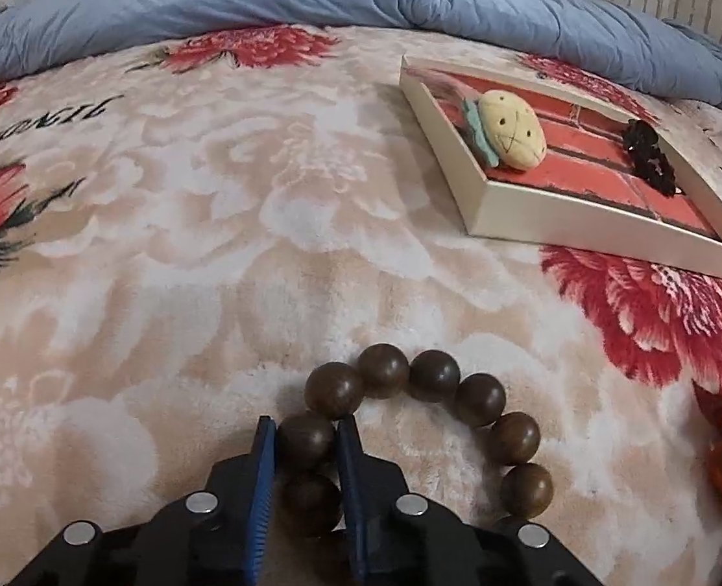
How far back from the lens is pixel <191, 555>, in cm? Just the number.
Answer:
5.4
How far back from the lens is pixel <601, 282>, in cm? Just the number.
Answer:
19.9
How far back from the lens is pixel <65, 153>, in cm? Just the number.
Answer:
24.9
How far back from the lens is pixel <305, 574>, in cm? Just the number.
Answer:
9.7
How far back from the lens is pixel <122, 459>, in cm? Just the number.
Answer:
11.0
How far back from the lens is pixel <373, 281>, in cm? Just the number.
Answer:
17.6
